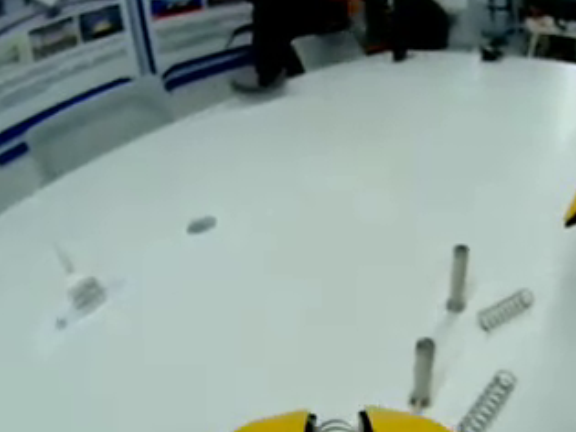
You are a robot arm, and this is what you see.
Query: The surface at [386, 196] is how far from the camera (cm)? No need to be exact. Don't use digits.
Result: forty-seven centimetres
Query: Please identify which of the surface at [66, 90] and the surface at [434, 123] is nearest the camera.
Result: the surface at [434, 123]
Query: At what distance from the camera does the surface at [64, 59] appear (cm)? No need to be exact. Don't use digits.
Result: one hundred sixty-six centimetres
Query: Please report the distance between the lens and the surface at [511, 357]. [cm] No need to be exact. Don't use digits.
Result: twenty-three centimetres
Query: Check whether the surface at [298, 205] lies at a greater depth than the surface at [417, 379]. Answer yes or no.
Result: yes
